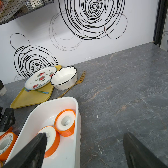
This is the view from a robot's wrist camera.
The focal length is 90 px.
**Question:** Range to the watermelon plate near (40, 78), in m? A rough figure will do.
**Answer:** ~0.59 m

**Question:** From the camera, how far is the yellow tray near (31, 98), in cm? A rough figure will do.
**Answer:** ~47 cm

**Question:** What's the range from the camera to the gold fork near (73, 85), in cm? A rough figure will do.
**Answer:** ~44 cm

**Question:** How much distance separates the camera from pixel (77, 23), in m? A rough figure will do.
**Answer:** ~0.52 m

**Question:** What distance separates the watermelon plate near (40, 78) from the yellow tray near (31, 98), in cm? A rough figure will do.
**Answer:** ~15 cm

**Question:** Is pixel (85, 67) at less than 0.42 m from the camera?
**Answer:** no

